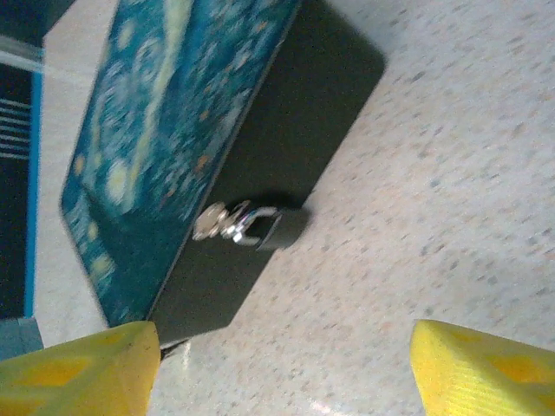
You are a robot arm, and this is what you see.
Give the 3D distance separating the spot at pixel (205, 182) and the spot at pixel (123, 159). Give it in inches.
roughly 3.7 in

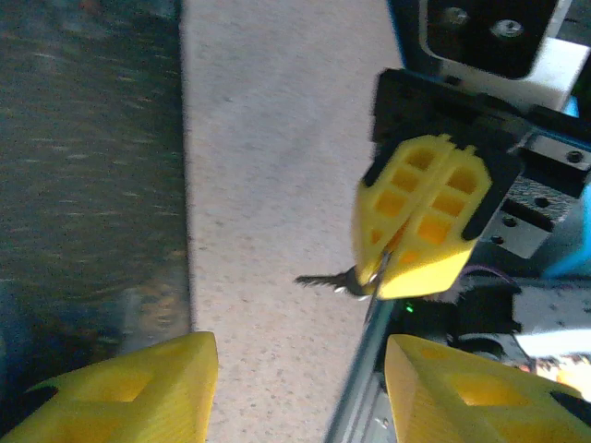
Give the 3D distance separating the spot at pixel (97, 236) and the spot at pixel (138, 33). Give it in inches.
roughly 2.4 in

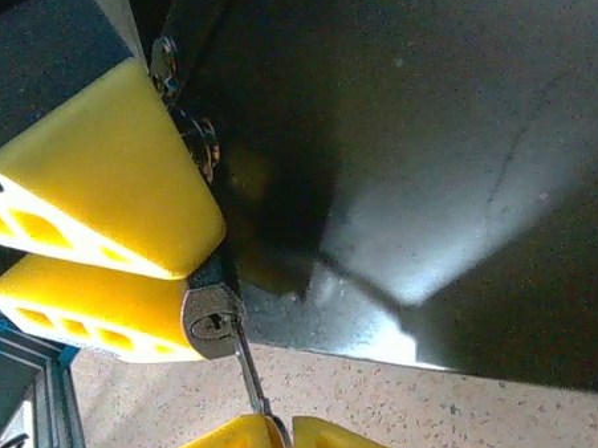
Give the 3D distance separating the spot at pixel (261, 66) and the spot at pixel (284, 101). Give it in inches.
roughly 0.3 in

